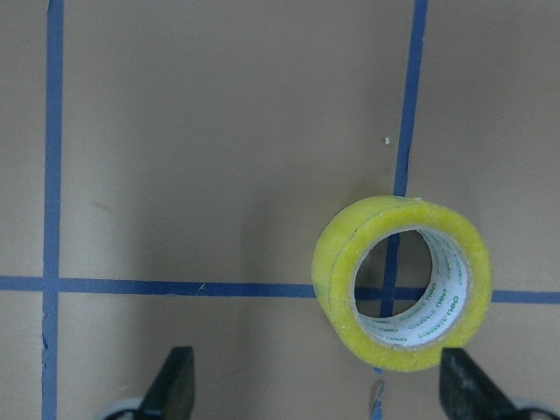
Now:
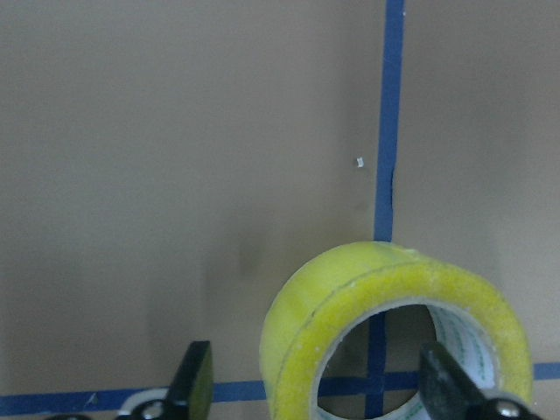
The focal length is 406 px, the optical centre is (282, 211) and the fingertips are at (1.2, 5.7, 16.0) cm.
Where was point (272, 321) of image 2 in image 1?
[323, 241]
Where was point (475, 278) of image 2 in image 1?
[458, 216]
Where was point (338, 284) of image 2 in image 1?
[371, 214]
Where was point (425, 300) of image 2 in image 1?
[426, 228]
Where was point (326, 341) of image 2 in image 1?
[362, 247]
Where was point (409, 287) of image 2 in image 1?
[416, 218]
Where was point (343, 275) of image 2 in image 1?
[374, 209]
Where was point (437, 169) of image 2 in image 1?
[441, 148]
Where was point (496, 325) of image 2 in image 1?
[470, 247]
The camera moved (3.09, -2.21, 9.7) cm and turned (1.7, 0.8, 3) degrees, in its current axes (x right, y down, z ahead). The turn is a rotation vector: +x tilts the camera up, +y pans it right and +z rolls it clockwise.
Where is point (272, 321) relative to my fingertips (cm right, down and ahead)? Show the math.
Match in image 1: (323, 241)
Lens distortion: small
Without the rotation = (323, 241) rotated by (-1.7, -0.8, -3) degrees = (319, 251)
Shift in y = 251 − 321 = -70 px
Pixels from centre = 251 − 211 = 40 px
Depth = (focal length × move down − pixels from centre × move ahead) / shift = (406 × (-2.21) − 40 × 9.7) / (-70) = (-897.26 − 388) / (-70) = -1285.26 / (-70) = 18.4 cm
Right of the camera = (x − centre x) × depth / focal length = (272 − 282) × 18.4 / 406 = -0.5 cm
Down from the camera = (y − centre y) × depth / focal length = (321 − 211) × 18.4 / 406 = 5.0 cm
Offset = (right, down, depth) − fingertips = (-0.5, 5.0, 18.4) − (1.2, 5.7, 16.0) = (-1.7, -0.7, 2.4) cm
Is that point where the fingertips would close? no
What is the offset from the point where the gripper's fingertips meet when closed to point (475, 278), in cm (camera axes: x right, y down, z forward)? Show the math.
Match in image 1: (458, 216)
Lens distortion: small
Without the rotation = (458, 216) rotated by (-1.7, -0.8, -3) degrees = (452, 219)
Shift in y = 219 − 278 = -59 px
Pixels from centre = 219 − 211 = 8 px
Depth = (focal length × move down − pixels from centre × move ahead) / shift = (406 × (-2.21) − 8 × 9.7) / (-59) = (-897.26 − 77.6) / (-59) = -974.86 / (-59) = 16.5 cm
Right of the camera = (x − centre x) × depth / focal length = (475 − 282) × 16.5 / 406 = 7.8 cm
Down from the camera = (y − centre y) × depth / focal length = (278 − 211) × 16.5 / 406 = 2.7 cm
Offset = (right, down, depth) − fingertips = (7.8, 2.7, 16.5) − (1.2, 5.7, 16.0) = (6.6, -3.0, 0.5) cm
Is that point where the fingertips would close? no
